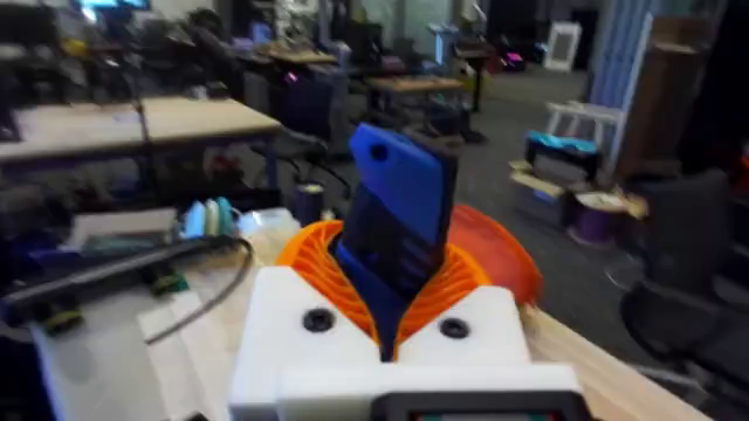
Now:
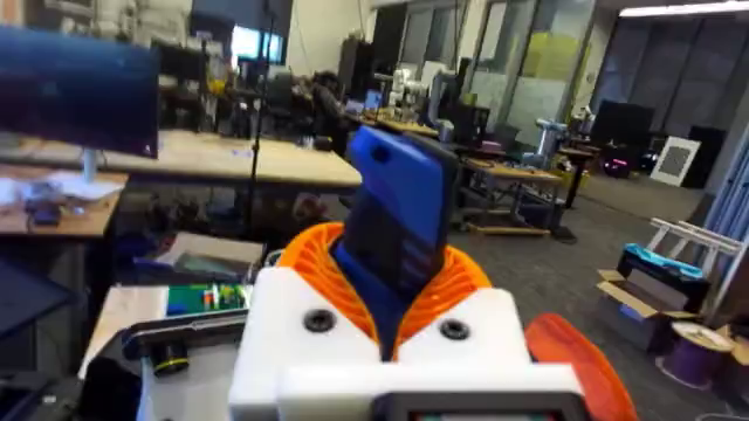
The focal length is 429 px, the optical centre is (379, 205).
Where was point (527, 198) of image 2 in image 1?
[435, 108]
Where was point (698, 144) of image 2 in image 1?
[578, 27]
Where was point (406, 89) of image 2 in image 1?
[292, 15]
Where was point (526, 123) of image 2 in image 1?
[421, 32]
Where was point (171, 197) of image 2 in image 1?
[62, 183]
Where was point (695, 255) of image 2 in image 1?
[587, 131]
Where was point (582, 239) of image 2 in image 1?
[491, 138]
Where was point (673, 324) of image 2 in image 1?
[577, 197]
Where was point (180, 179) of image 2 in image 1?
[63, 160]
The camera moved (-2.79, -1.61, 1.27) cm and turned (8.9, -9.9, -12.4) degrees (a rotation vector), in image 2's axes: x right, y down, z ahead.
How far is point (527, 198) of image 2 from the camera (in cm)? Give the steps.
Match in image 1: (435, 108)
Lens distortion: small
Corrected for the turn = (435, 108) rotated by (-8.9, 9.9, 12.4) degrees = (524, 196)
Parallax in x = 524 - 527 = -3 px, too small to triangulate
Estimated depth: about 457.8 cm
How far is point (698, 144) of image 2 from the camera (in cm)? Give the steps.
Match in image 1: (578, 27)
Lens distortion: small
Corrected for the turn = (578, 27) rotated by (-8.9, 9.9, 12.4) degrees = (695, 143)
Parallax in x = 695 - 698 = -3 px, too small to triangulate
Estimated depth: about 576.2 cm
